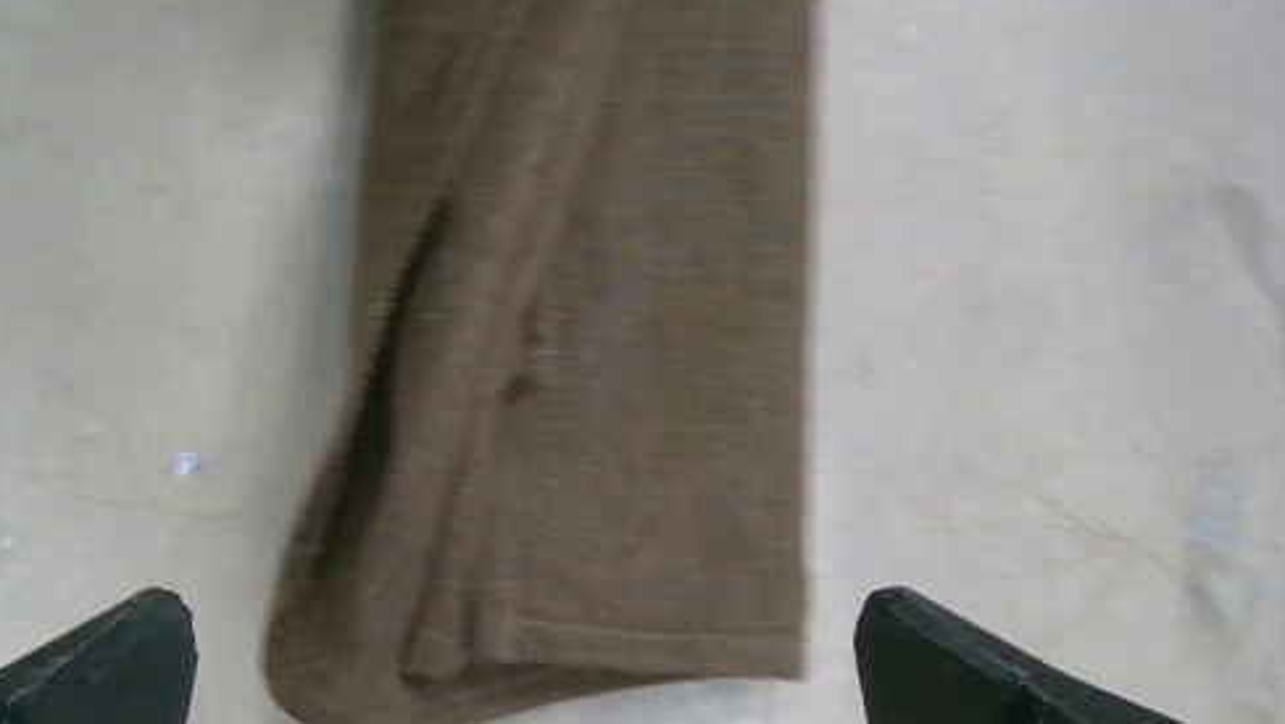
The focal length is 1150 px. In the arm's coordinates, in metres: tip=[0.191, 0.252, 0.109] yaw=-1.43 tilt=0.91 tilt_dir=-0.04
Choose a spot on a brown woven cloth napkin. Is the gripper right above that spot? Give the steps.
Brown woven cloth napkin: pixel (543, 554)
Going straight down, the gripper lands at: (441, 570)
Offset right in the picture ≈ 0.023 m
Offset up in the picture ≈ 0.002 m
Picture right, in the arm's axes = (cos(yaw), sin(yaw)) = (cos(-1.43), sin(-1.43)) = (0.140, -0.990)
Picture up, in the arm's axes = (-sin(yaw), cos(yaw)) = (0.990, 0.140)
Move = offset right · picture right + offset up · picture up = 0.023 · (0.140, -0.990) + 0.002 · (0.990, 0.140) = (0.005, -0.022) m
Goal = tip + move = (0.191, 0.252) + (0.005, -0.022) = (0.196, 0.230) m
Length of the move = √(0.005² + (-0.022)²) = 0.023 m
Lined up (within 0.02 m)? 0.023 ≥ 0.02, so no
